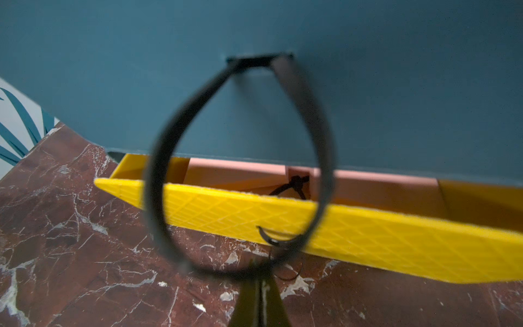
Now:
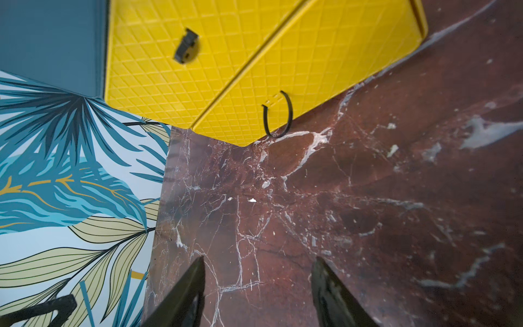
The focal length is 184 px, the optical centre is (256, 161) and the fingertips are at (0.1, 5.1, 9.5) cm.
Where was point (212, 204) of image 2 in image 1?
[124, 274]
